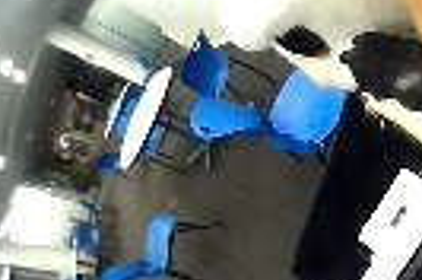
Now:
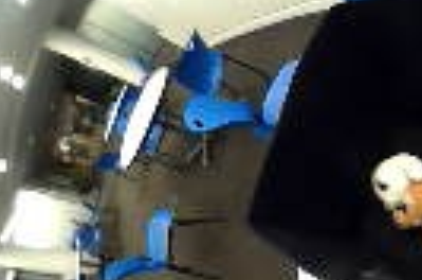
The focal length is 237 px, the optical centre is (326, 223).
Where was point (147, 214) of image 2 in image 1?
[147, 217]
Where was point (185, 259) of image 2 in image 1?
[186, 266]
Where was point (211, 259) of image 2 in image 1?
[212, 266]
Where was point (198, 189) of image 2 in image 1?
[200, 194]
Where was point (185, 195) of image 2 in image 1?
[186, 199]
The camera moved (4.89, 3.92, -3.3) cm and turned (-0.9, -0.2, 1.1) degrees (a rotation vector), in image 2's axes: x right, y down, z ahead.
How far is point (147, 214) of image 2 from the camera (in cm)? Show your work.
Match in image 1: (147, 217)
Lens distortion: too large to triangulate
Depth by eye ≈ 302.7 cm
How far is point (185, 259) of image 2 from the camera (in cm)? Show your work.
Match in image 1: (186, 266)
Lens distortion: too large to triangulate
Depth by eye ≈ 227.7 cm
